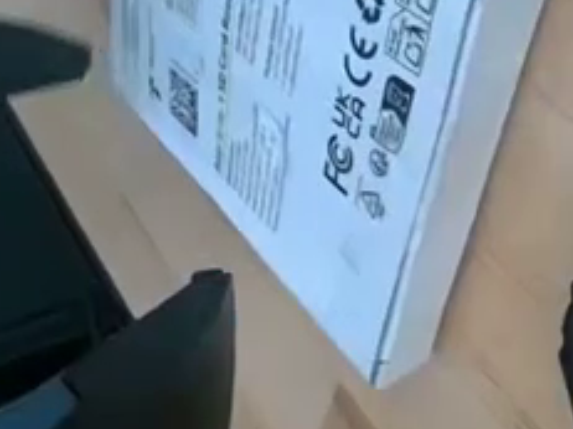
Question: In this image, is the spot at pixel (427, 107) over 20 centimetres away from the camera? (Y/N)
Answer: N

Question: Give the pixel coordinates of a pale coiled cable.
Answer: There isn't a pale coiled cable in this view.

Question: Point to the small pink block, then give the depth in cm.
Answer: I don't see the small pink block anywhere in the frame.

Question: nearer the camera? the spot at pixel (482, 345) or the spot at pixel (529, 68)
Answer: The spot at pixel (529, 68).

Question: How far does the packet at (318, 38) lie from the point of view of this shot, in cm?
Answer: 11.3 centimetres from the camera.

